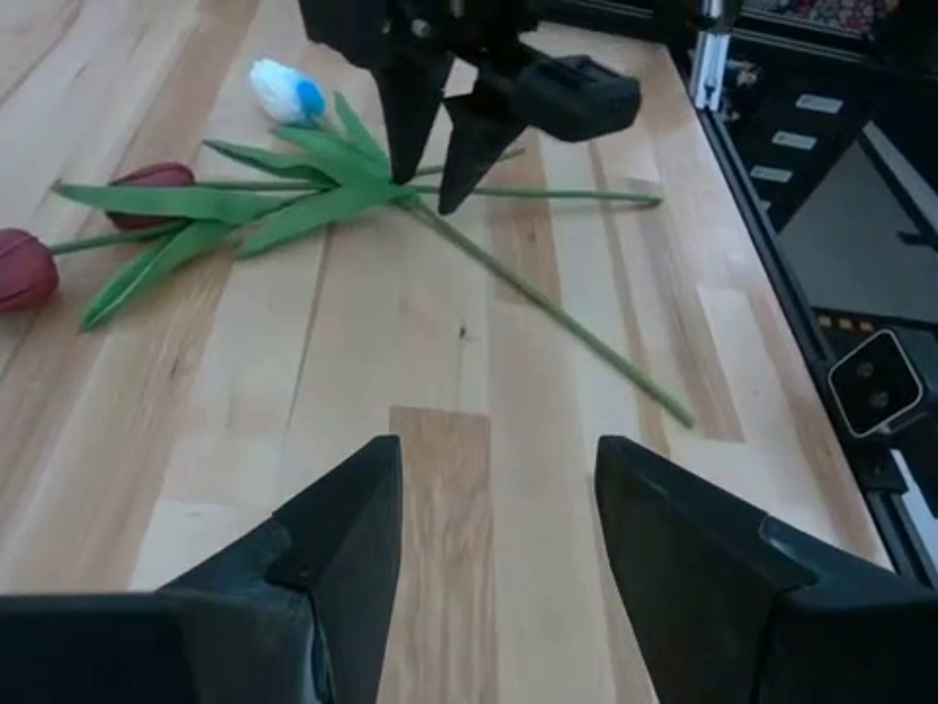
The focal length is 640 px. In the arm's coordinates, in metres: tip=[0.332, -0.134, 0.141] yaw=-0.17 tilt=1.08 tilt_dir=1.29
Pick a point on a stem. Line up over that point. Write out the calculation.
Stem: pixel (421, 212)
Where the gripper would land: (384, 686)
Error right in the image ≈ 0.004 m
Error up in the image ≈ 0.257 m
Image right, in the arm's axes = (cos(yaw), sin(yaw)) = (cos(-0.17), sin(-0.17)) = (0.986, -0.169)
Image up, in the arm's axes = (-sin(yaw), cos(yaw)) = (0.169, 0.986)
Move = error right × image right + error up × image up = 0.004 × (0.986, -0.169) + 0.257 × (0.169, 0.986) = (0.047, 0.253) m
Target = tip + move = (0.332, -0.134) + (0.047, 0.253) = (0.379, 0.119) m
Length of the move = √(0.047² + 0.253²) = 0.257 m
Lined up to begin with (within 0.02 m)? 0.257 ≥ 0.02, so no
